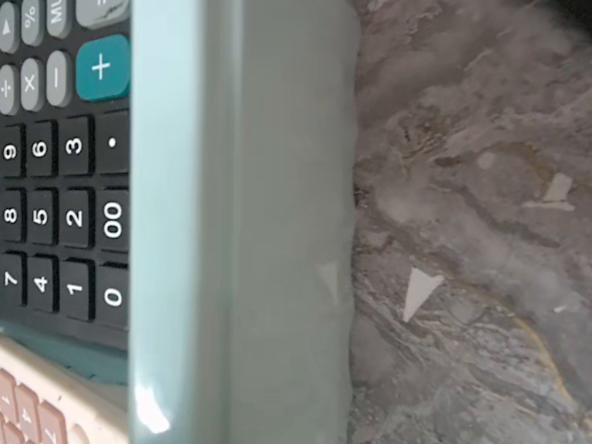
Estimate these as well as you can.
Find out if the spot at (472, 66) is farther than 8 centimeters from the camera Yes.
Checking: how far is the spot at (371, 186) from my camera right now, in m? 0.207
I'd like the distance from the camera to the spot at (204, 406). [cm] 7.9
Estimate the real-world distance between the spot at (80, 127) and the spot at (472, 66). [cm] 13.0
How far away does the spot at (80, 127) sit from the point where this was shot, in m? 0.151
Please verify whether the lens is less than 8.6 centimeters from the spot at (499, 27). No.
